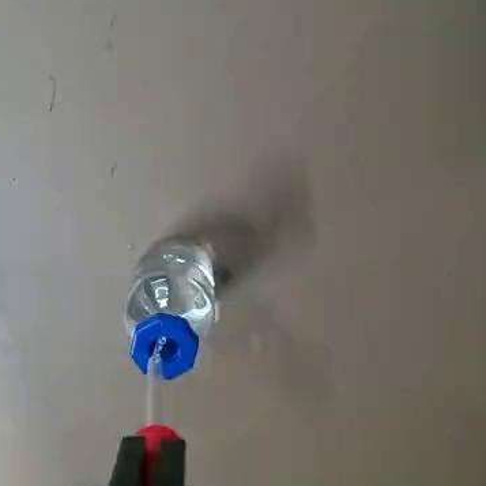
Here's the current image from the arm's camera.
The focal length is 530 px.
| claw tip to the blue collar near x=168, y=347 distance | 12.5cm |
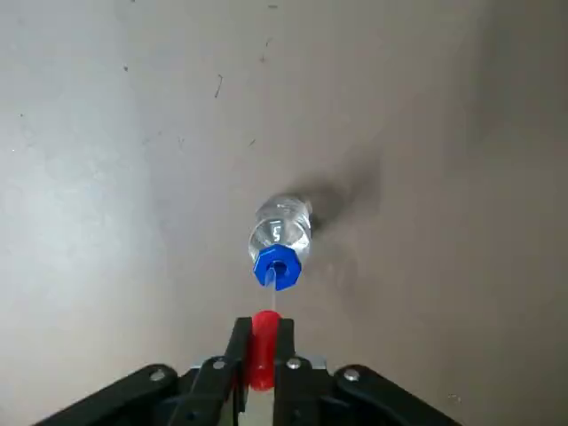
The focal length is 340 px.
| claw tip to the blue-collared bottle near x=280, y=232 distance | 13.8cm |
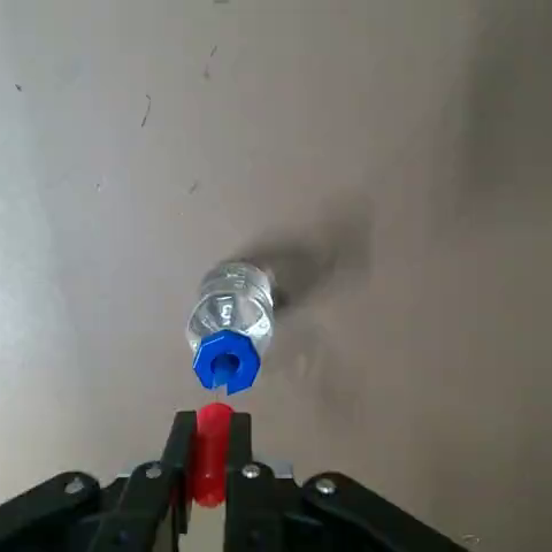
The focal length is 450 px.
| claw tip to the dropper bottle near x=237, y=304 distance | 12.5cm |
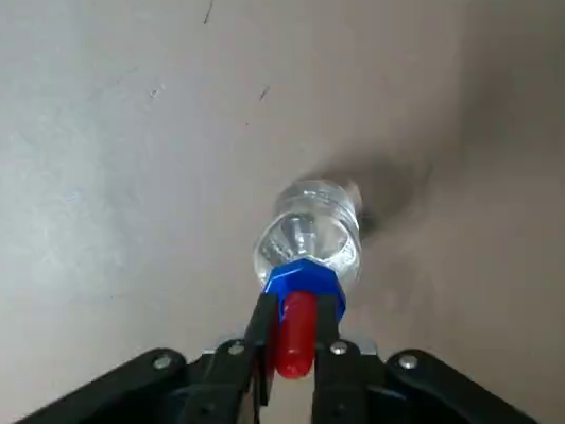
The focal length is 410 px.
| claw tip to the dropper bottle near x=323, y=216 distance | 6.7cm |
